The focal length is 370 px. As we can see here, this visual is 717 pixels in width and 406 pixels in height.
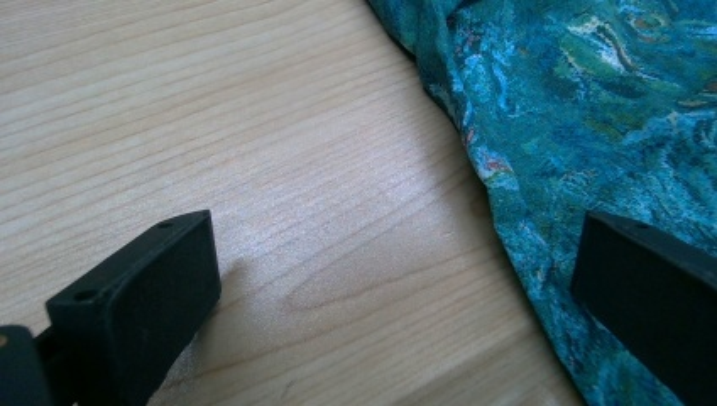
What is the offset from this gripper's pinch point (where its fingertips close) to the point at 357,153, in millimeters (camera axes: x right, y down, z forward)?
(-10, -24, 4)

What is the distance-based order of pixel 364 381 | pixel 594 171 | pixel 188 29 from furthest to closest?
1. pixel 188 29
2. pixel 594 171
3. pixel 364 381

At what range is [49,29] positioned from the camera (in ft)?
0.454

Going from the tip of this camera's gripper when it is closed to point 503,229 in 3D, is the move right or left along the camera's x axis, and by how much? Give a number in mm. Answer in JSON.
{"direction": "right", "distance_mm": 29}

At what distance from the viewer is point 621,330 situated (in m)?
0.073

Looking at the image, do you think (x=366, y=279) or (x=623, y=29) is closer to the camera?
(x=366, y=279)

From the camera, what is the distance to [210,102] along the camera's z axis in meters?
0.125

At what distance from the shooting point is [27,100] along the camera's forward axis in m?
0.122

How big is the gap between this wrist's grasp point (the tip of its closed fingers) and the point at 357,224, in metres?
0.013

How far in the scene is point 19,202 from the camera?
0.105 meters

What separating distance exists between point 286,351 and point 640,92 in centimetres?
14.0

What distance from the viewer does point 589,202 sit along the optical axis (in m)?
0.110

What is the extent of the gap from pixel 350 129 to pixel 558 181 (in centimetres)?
6.7

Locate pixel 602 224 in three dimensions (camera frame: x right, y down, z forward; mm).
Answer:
(51, 4, 76)

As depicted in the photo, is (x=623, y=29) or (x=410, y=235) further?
(x=623, y=29)

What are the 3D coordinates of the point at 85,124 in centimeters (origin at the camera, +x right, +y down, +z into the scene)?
(-8.9, -2.6, 11.9)

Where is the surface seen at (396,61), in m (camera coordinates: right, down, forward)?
(0.014, -0.053, 0.137)

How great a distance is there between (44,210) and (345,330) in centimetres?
9.3

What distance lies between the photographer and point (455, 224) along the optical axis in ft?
0.352

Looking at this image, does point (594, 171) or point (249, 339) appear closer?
point (249, 339)

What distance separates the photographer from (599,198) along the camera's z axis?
0.361ft

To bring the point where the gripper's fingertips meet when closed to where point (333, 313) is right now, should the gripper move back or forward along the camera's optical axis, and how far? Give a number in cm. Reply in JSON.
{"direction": "back", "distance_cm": 1.9}

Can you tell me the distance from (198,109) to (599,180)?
0.430 feet

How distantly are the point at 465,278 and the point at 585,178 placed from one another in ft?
0.169

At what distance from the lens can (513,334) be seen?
0.307 feet

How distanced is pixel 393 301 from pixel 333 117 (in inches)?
2.50

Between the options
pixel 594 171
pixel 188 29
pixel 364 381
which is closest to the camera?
pixel 364 381
